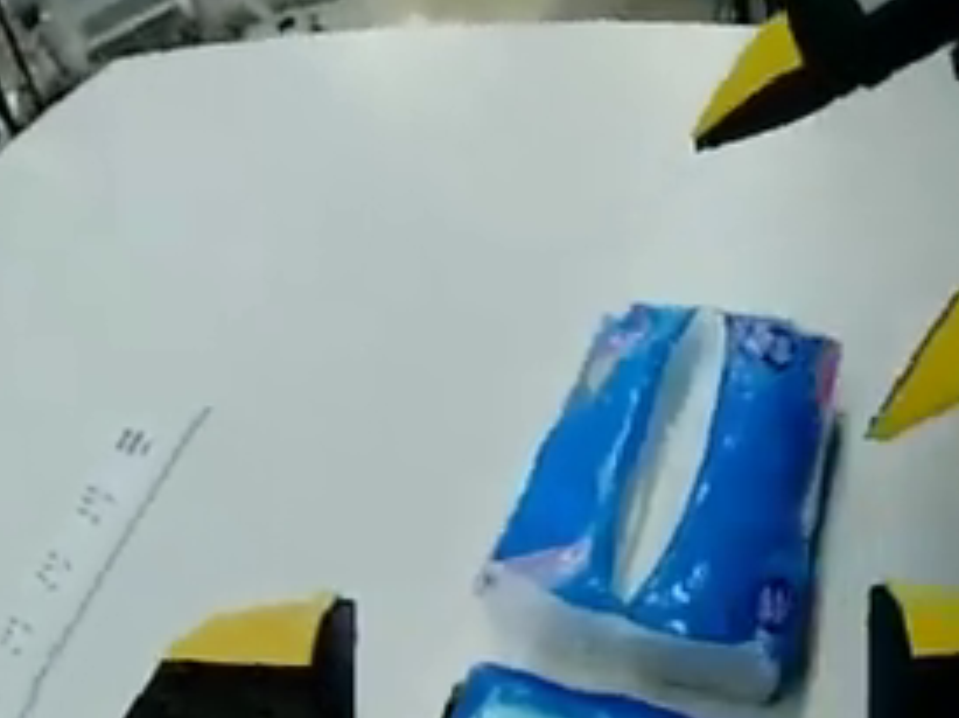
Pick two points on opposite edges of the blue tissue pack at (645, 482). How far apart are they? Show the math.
True size ≈ 9.5 cm
Endpoints: (537, 457), (816, 523)
Apparent size = √((816 − 537)² + (523 − 457)²) = 287 px
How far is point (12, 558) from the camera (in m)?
0.271
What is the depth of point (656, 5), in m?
2.380
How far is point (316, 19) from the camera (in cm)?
191.9
